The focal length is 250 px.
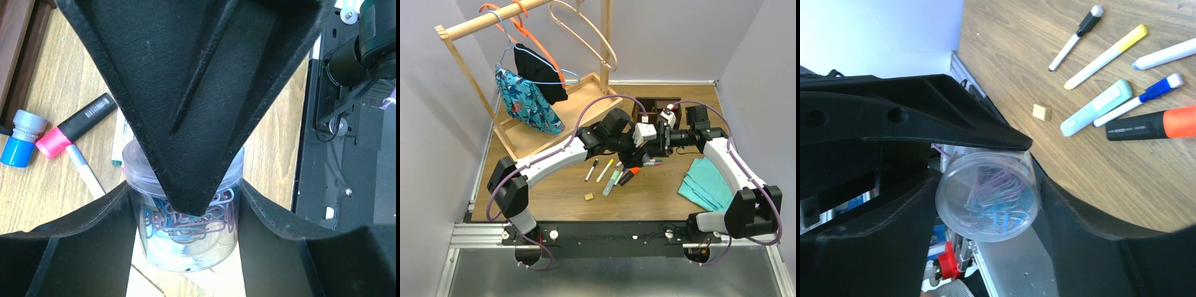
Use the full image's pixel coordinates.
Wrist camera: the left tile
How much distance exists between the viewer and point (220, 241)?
0.388 feet

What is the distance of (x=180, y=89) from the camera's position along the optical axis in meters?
0.069

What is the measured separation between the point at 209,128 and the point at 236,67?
0.065ft

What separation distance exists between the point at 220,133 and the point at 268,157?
287 millimetres

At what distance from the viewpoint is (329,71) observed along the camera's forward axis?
360mm

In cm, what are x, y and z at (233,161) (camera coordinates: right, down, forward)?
(1.6, 0.6, 11.2)

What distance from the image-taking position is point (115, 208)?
98 mm

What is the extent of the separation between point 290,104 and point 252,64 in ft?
1.053

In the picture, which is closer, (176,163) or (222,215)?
(176,163)

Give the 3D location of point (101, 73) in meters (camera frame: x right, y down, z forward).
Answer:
(-0.024, -0.019, 0.062)

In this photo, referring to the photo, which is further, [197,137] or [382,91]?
[382,91]

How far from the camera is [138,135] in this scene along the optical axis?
7.5 centimetres

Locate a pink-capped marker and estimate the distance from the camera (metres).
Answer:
(74, 125), 0.300 metres

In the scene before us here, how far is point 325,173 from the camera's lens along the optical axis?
0.359 m

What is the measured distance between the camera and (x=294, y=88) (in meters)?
0.367

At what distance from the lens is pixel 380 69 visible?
0.268 m

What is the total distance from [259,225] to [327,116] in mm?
329

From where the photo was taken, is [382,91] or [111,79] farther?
[382,91]
